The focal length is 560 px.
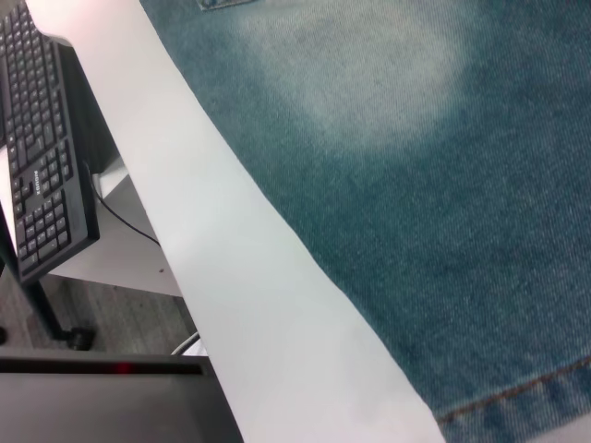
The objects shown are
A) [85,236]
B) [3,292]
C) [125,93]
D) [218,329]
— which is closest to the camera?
[218,329]

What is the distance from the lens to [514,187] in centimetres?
20.4

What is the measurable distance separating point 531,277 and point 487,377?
38 mm

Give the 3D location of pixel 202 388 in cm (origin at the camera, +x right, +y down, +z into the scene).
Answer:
(-10.7, 18.0, 61.1)

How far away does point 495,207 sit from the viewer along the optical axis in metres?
0.206

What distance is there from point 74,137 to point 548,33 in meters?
0.531

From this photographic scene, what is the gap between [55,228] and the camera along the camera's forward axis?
24.17 inches

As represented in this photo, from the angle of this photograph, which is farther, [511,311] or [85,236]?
[85,236]

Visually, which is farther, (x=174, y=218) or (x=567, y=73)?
(x=174, y=218)

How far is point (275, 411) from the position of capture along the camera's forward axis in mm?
240

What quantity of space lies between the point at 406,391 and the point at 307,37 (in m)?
0.169

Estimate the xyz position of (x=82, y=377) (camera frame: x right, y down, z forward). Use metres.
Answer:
(-0.198, 0.139, 0.510)

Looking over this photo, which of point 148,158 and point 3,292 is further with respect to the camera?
point 3,292

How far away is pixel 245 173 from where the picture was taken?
0.918ft

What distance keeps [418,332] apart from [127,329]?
4.000 ft

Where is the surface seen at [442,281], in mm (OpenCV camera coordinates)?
(53, 22, 210)

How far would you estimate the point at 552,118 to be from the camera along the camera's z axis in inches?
8.00

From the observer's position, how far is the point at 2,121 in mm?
700

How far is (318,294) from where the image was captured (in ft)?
0.789

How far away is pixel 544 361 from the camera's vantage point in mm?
186

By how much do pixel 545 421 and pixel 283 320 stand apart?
11.1 centimetres

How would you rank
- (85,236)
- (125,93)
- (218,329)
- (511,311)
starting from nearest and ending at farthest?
(511,311) → (218,329) → (125,93) → (85,236)

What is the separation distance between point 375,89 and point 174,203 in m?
0.125
